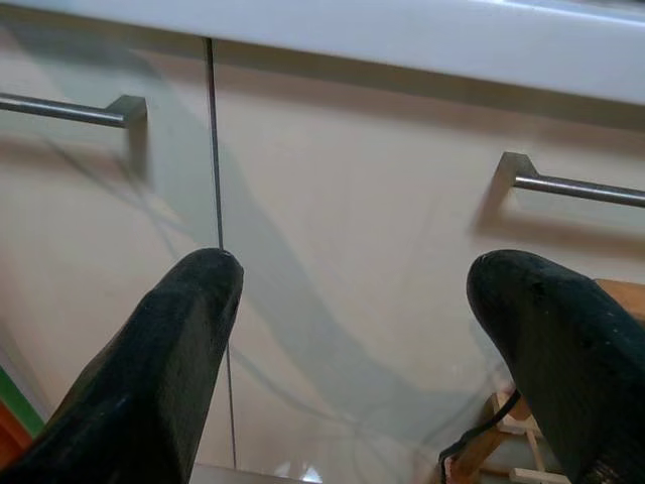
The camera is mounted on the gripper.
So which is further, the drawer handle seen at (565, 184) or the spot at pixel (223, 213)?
the spot at pixel (223, 213)

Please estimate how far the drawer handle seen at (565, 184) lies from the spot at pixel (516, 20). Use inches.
about 3.7 inches

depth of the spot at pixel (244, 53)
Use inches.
about 9.0 inches

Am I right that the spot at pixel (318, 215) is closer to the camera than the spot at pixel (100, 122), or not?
nope

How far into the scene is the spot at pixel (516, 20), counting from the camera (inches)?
about 7.5 inches

